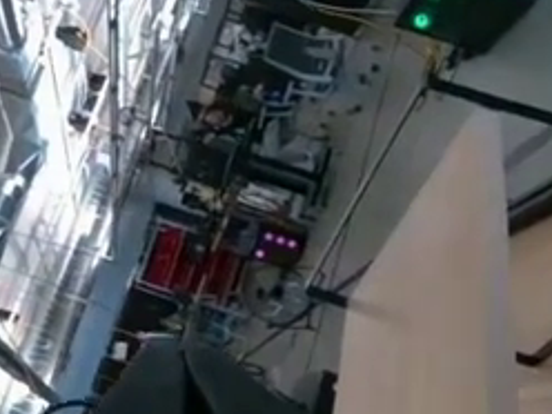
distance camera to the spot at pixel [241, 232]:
5.6 metres
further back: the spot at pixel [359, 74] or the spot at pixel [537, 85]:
the spot at pixel [359, 74]
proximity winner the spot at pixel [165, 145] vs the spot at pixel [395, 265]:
the spot at pixel [395, 265]
